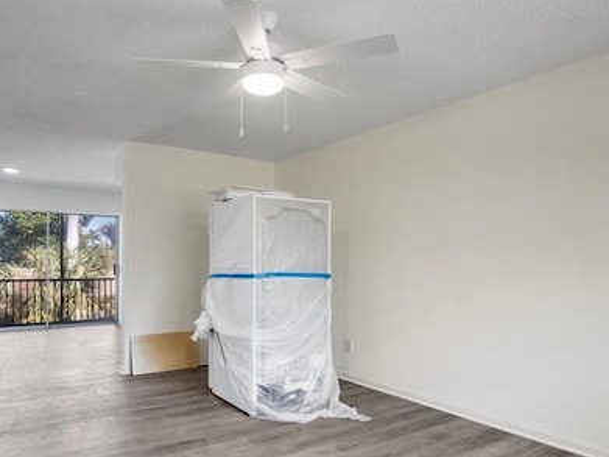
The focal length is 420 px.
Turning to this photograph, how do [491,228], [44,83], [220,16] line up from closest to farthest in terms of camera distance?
[220,16]
[44,83]
[491,228]

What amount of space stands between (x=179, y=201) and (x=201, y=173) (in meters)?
0.43

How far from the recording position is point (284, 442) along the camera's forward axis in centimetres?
262

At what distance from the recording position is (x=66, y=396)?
126 inches

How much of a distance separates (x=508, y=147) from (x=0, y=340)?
6529mm

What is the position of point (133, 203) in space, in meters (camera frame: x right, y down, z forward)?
(-1.80, -0.26, 4.20)

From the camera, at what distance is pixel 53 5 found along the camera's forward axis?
1.97 metres

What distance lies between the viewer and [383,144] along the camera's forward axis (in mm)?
4062

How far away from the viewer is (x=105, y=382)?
3648 mm

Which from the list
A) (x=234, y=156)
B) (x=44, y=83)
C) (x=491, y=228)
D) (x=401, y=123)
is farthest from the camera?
(x=234, y=156)

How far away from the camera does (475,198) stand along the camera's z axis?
3.38 m

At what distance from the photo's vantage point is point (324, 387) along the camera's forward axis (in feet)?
10.7

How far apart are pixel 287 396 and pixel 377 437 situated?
2.39ft

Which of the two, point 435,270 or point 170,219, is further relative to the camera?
point 170,219

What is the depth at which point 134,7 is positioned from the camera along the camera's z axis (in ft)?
6.69

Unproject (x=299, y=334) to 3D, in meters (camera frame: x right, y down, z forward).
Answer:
(-0.06, 0.84, 3.30)

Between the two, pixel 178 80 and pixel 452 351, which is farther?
pixel 452 351

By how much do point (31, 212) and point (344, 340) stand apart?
556cm

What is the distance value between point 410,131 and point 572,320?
73.4 inches

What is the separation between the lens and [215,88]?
3048mm

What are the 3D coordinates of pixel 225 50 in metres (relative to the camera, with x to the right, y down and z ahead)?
(-0.48, -1.03, 2.52)

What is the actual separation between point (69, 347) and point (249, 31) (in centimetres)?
504

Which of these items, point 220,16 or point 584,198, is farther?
point 584,198
